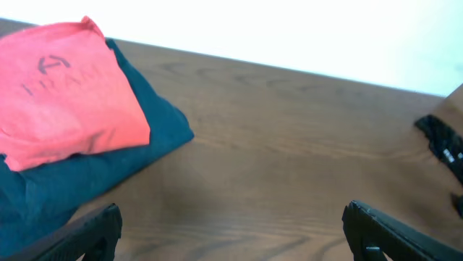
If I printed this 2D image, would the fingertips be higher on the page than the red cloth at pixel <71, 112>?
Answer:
No.
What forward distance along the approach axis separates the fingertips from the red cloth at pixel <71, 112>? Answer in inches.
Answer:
8.0 inches.
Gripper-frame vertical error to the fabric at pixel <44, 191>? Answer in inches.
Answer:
Down: 4.5 inches.
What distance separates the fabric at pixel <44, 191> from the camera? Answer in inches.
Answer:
10.8 inches.
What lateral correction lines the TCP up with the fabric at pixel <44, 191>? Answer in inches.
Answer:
Left: 8.8 inches.
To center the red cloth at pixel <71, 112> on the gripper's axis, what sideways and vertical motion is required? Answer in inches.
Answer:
Left: 8.0 inches / down: 1.4 inches.
